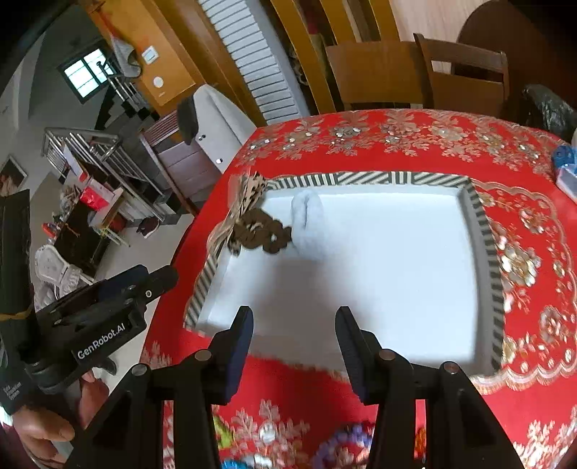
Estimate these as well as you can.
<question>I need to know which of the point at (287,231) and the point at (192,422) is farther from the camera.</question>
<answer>The point at (287,231), it's more distant.</answer>
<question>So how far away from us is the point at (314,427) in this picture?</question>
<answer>It's roughly 166 mm from the lens.</answer>
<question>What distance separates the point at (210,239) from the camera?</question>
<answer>276 mm, roughly.</answer>
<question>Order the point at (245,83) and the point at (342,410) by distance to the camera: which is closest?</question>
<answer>The closer one is the point at (342,410).</answer>
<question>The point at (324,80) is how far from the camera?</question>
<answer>718 mm.</answer>
